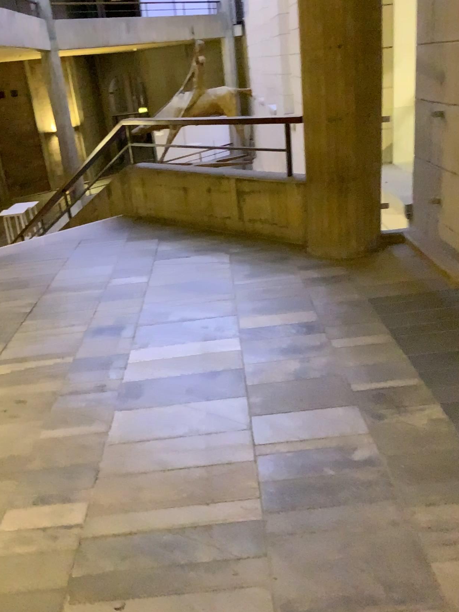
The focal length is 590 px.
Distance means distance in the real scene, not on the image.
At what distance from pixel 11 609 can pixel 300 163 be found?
3.56 m

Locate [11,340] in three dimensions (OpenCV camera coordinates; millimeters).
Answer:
(-1287, 205, 3461)

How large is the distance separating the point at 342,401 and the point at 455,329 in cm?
86

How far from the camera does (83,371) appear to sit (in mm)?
2994

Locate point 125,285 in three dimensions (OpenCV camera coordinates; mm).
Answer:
(-732, -146, 4140)

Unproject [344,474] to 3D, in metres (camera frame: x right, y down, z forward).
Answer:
(0.40, 0.59, 2.07)

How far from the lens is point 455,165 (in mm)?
3864

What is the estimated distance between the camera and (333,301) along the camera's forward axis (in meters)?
3.49

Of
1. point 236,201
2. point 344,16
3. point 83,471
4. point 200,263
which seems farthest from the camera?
point 236,201

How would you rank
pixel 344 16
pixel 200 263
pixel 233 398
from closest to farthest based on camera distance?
pixel 233 398 → pixel 344 16 → pixel 200 263

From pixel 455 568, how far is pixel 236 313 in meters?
2.03

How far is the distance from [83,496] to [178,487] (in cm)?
34

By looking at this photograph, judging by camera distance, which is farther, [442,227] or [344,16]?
[442,227]

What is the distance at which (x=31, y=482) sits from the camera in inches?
86.7

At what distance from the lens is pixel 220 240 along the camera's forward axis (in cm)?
491

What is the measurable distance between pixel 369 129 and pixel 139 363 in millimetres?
2190

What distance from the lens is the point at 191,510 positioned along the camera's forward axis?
1986 millimetres

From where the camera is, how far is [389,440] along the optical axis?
2.22 meters

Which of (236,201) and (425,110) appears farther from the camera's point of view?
(236,201)

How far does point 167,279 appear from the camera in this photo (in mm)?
4155

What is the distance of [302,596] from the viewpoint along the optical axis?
1.63 meters

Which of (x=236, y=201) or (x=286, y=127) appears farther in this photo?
(x=236, y=201)

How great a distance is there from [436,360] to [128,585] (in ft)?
5.53
